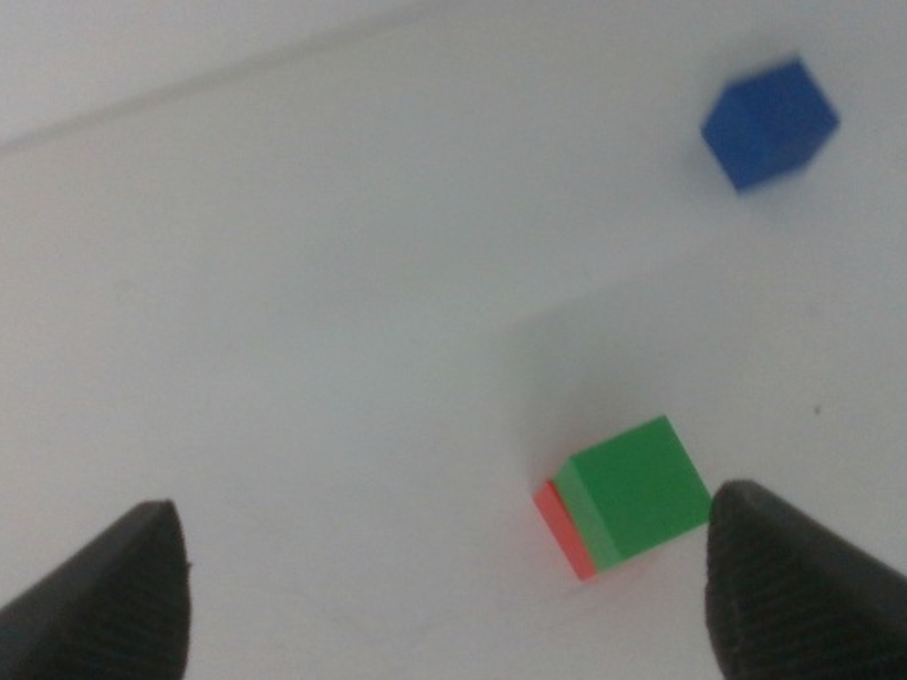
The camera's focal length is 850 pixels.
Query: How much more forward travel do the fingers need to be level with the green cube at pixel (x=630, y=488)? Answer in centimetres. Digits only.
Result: 21.9
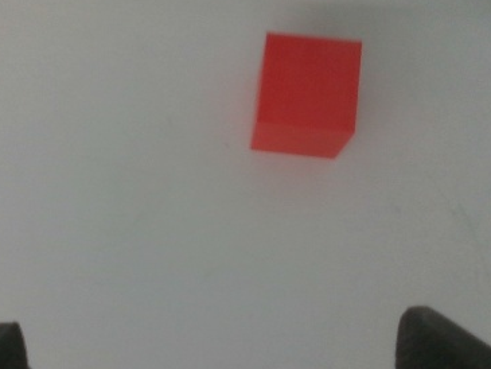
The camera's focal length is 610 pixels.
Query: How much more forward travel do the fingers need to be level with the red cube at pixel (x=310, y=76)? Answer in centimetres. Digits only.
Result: 21.3
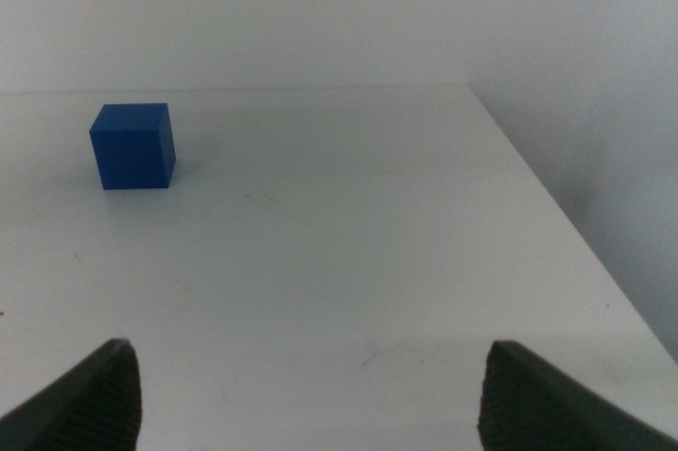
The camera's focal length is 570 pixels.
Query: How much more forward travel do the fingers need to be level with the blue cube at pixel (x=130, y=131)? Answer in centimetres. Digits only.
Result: 32.3
